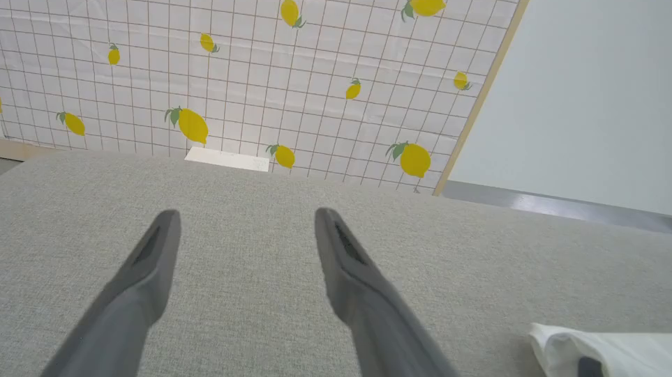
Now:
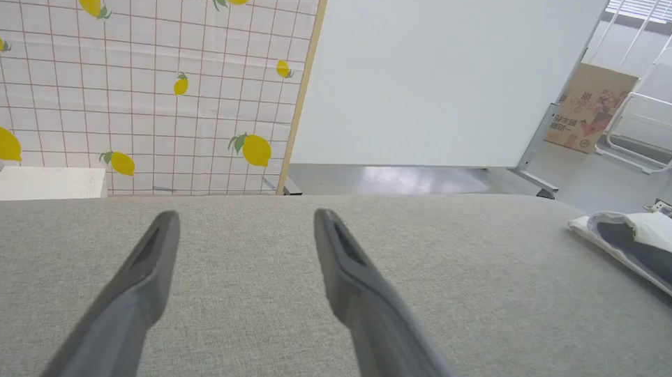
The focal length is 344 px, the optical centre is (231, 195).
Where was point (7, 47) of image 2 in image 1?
[216, 48]
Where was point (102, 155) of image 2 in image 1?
[269, 147]
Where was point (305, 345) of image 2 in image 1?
[508, 310]
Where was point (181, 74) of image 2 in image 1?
[355, 80]
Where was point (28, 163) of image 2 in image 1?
[210, 146]
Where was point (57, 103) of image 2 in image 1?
[244, 98]
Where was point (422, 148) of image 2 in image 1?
[610, 185]
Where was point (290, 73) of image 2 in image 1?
[468, 85]
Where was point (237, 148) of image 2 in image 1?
[395, 156]
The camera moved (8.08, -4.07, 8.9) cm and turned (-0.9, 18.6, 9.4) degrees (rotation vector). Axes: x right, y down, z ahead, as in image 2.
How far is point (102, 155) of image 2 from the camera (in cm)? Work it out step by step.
Match in image 1: (269, 147)
Lens distortion: small
With the camera's turn undone = (269, 147) rotated by (0.9, -18.6, -9.4) degrees = (147, 144)
Disparity in x = 147 − 102 = 45 px
Pixels from centre = 147 − 231 = -84 px
Depth = (focal length × move right − pixels from centre × move ahead) / disparity = (344 × 8.08 − (-84) × 8.9) / 45 = (2779.52 − (-747.6)) / 45 = 3527.12 / 45 = 78.4 cm
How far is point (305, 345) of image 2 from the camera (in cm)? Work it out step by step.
Match in image 1: (508, 310)
Lens distortion: too large to triangulate
Depth by eye ≈ 21.6 cm
